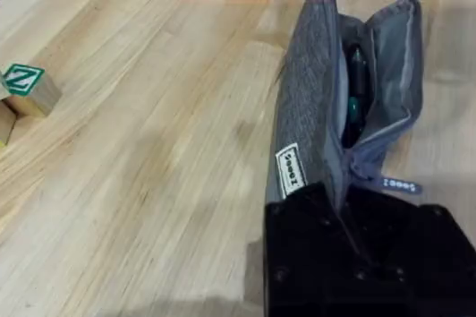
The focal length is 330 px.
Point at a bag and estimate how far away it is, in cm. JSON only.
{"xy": [314, 159], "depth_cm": 20.6}
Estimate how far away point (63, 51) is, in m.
0.323
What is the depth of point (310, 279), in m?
0.110
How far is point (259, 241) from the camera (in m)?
0.247
